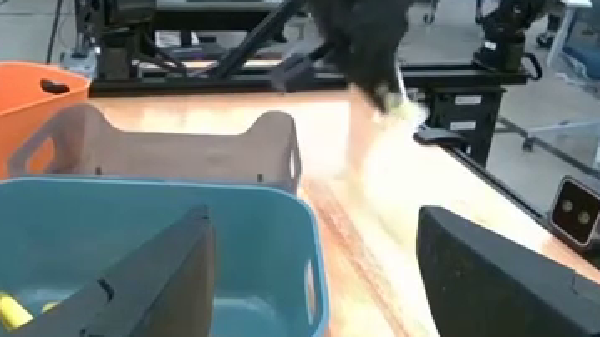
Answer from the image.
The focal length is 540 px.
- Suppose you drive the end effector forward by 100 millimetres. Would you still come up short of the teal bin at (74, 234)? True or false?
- true
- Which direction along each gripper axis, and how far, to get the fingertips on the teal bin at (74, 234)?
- The gripper should go 130 millimetres left, 122 millimetres down and 203 millimetres forward.
